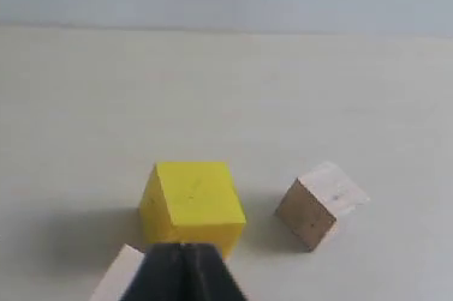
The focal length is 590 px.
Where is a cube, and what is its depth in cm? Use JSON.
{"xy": [190, 202], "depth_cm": 43.5}
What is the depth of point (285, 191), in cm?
56.1
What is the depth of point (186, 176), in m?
0.452
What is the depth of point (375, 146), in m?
0.647
